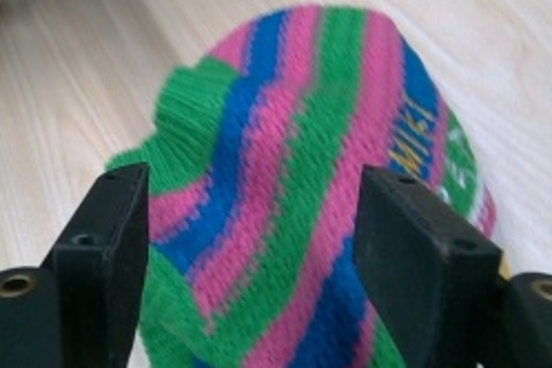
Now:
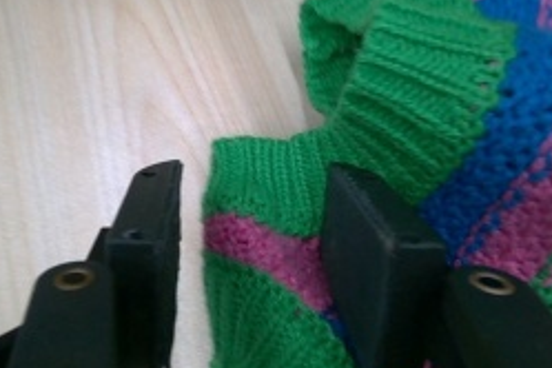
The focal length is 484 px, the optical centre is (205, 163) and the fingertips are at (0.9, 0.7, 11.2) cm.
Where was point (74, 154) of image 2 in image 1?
[38, 211]
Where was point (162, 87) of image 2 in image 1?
[91, 158]
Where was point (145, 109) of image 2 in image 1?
[81, 174]
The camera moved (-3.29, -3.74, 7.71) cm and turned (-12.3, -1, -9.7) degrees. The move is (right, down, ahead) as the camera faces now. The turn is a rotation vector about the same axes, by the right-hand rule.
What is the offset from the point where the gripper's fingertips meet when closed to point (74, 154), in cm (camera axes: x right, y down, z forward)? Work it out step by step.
Same point in image 1: (38, 211)
Lens distortion: small
With the camera's turn undone = (38, 211) rotated by (12.3, 1, 9.7) degrees = (49, 79)
Parallax in y = 79 - 154 = -75 px
Pixels from centre = 79 - 163 = -84 px
Depth = (focal length * move down - pixels from centre * move ahead) / parallax = (484 * (-3.74) - (-84) * 7.71) / (-75) = (-1810.16 - (-647.64)) / (-75) = -1162.52 / (-75) = 15.5 cm
Right of the camera = (x - centre x) * depth / focal length = (74 - 205) * 15.5 / 484 = -4.2 cm
Down from the camera = (y - centre y) * depth / focal length = (154 - 163) * 15.5 / 484 = -0.3 cm
Offset = (right, down, depth) - fingertips = (-4.2, -0.3, 15.5) - (0.9, 0.7, 11.2) = (-5.1, -1.0, 4.3) cm
Would closing now pinch that exact spot? no
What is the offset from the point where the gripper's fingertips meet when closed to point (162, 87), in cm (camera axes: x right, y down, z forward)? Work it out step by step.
Same point in image 1: (91, 158)
Lens distortion: small
With the camera's turn undone = (91, 158) rotated by (12.3, 1, 9.7) degrees = (108, 34)
Parallax in x = 108 - 162 = -54 px
Pixels from centre = 108 - 205 = -97 px
Depth = (focal length * move right - pixels from centre * move ahead) / parallax = (484 * (-3.29) - (-97) * 7.71) / (-54) = (-1592.36 - (-747.87)) / (-54) = -844.49 / (-54) = 15.6 cm
Right of the camera = (x - centre x) * depth / focal length = (162 - 205) * 15.6 / 484 = -1.4 cm
Down from the camera = (y - centre y) * depth / focal length = (87 - 163) * 15.6 / 484 = -2.4 cm
Offset = (right, down, depth) - fingertips = (-1.4, -2.4, 15.6) - (0.9, 0.7, 11.2) = (-2.3, -3.1, 4.4) cm
Would closing now pinch that exact spot? no
